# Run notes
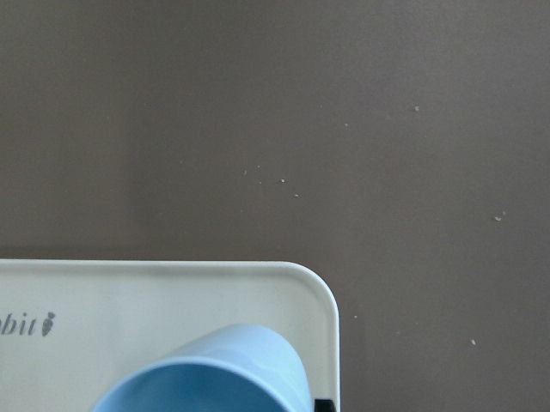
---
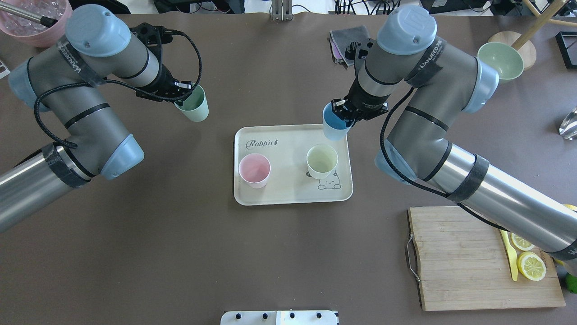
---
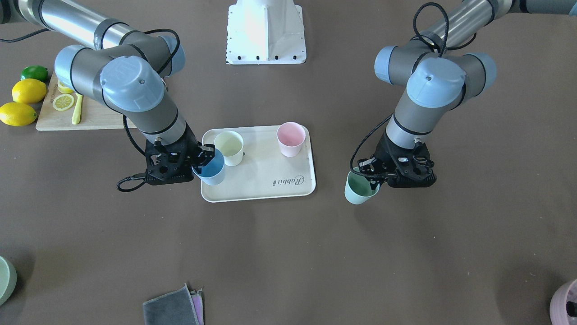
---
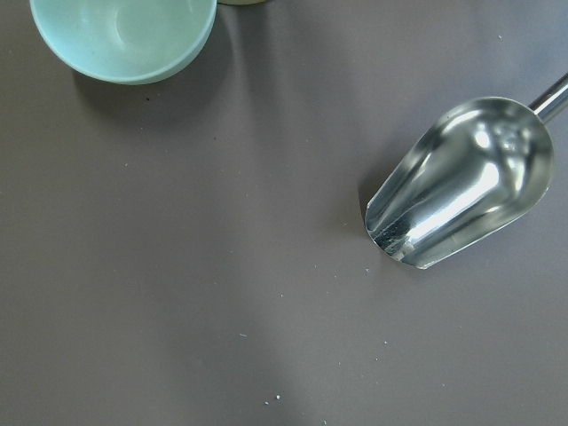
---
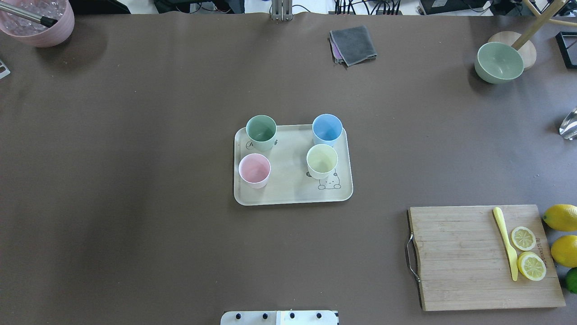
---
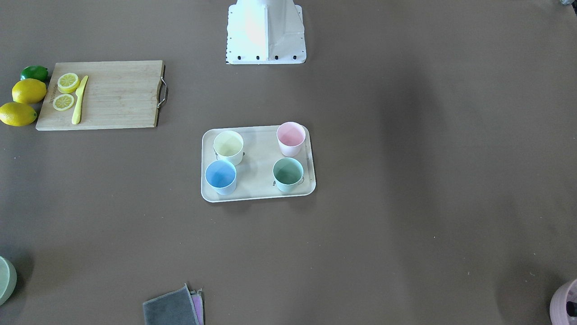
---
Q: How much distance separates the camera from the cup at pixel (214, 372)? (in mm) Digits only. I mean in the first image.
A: 209
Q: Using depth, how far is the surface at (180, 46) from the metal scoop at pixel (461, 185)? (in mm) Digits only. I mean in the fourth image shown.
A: 247
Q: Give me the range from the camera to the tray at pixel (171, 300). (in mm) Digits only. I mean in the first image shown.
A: 263
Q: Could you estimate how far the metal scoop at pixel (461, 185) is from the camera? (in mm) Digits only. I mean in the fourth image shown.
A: 319
